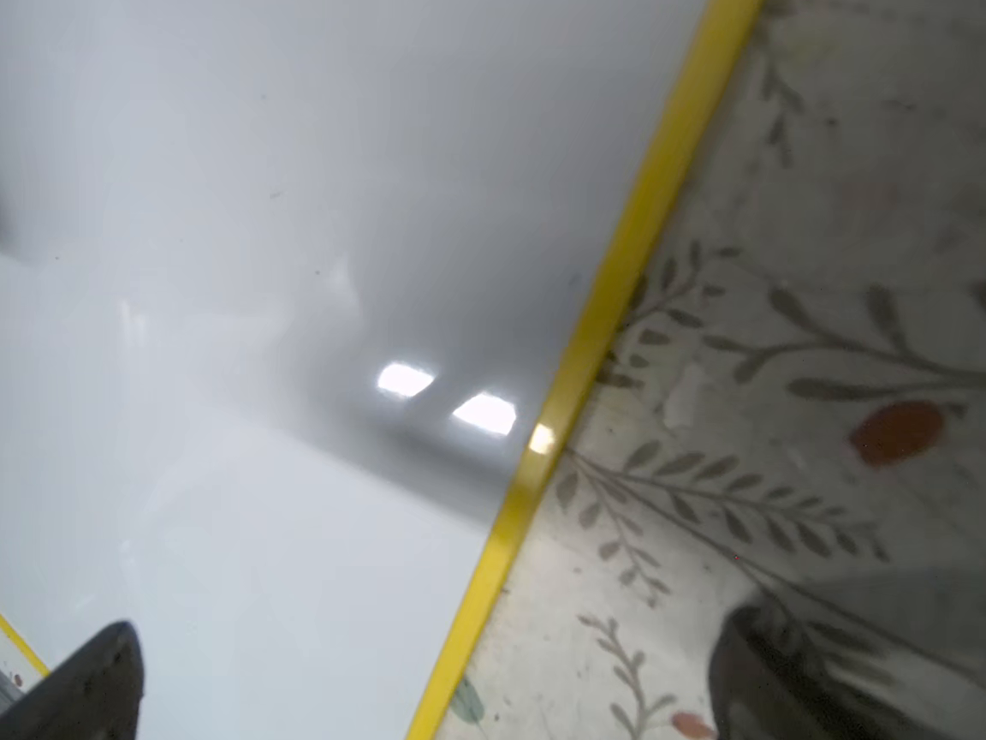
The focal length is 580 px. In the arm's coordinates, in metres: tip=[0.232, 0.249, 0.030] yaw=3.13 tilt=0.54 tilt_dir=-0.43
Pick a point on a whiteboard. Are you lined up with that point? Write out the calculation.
Whiteboard: at (258, 139)
Spot straight below the gripper: (494, 574)
Offset right in the picture ≈ -0.052 m
Offset up in the picture ≈ 0.078 m
Picture right, in the arm's axes = (cos(yaw), sin(yaw)) = (cos(3.13), sin(3.13)) = (-1.000, 0.012)
Picture up, in the arm's axes = (-sin(yaw), cos(yaw)) = (-0.012, -1.000)
Move = offset right · picture right + offset up · picture up = -0.052 · (-1.000, 0.012) + 0.078 · (-0.012, -1.000) = (0.051, -0.079) m
Target = tip + move = (0.232, 0.249) + (0.051, -0.079) = (0.283, 0.170) m
Length of the move = √(0.051² + (-0.079)²) = 0.094 m
Lined up (within 0.02 m)? 0.094 ≥ 0.02, so no
